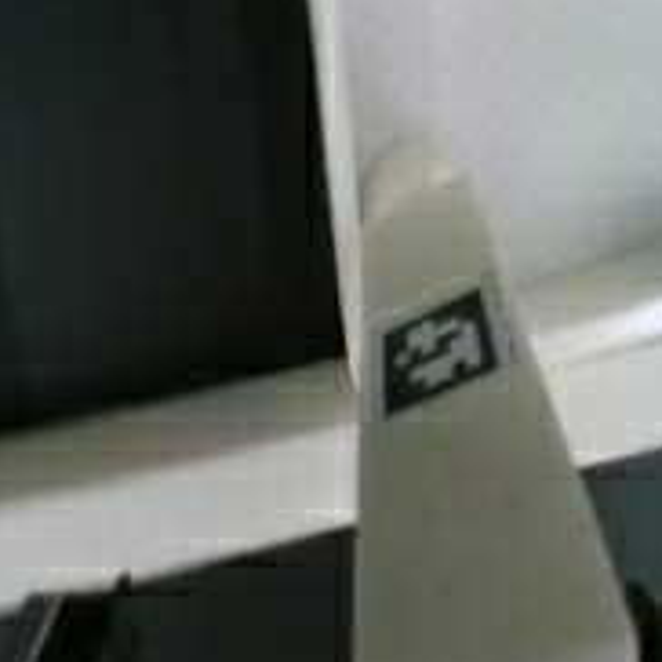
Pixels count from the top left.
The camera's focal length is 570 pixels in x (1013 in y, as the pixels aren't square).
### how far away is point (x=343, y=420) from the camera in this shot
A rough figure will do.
approximately 18cm

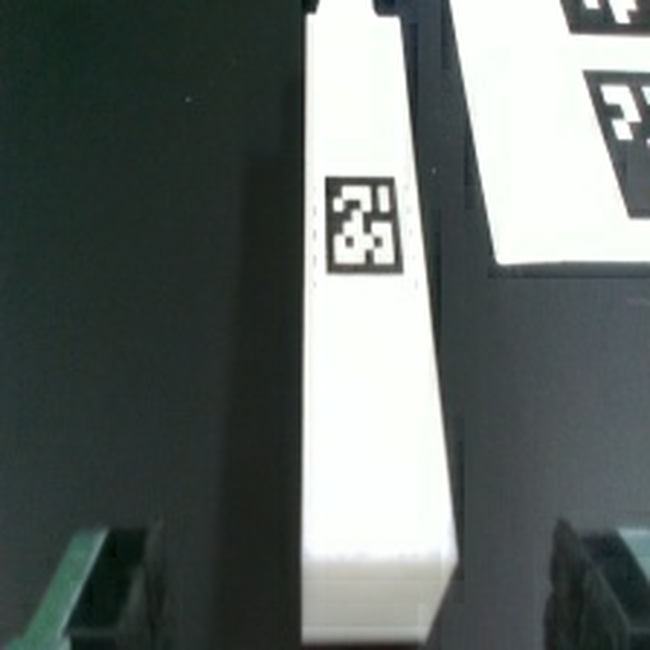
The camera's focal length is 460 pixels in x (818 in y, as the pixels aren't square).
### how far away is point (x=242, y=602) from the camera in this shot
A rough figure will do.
approximately 11cm

